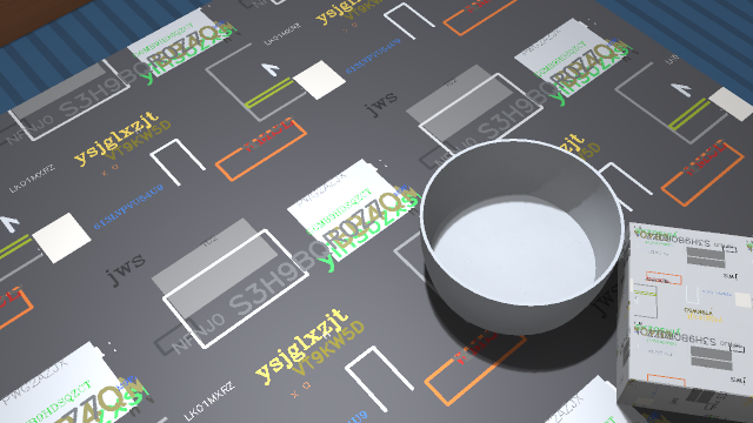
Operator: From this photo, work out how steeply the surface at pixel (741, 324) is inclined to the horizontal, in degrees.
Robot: 0°
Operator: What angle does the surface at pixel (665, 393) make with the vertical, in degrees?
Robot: 0°
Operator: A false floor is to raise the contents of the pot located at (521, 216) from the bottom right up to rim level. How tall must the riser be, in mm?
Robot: 61 mm
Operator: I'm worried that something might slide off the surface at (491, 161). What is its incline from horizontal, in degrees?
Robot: 85°
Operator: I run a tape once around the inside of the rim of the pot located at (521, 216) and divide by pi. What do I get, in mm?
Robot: 153 mm
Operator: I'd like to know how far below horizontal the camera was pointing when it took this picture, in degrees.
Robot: 55°
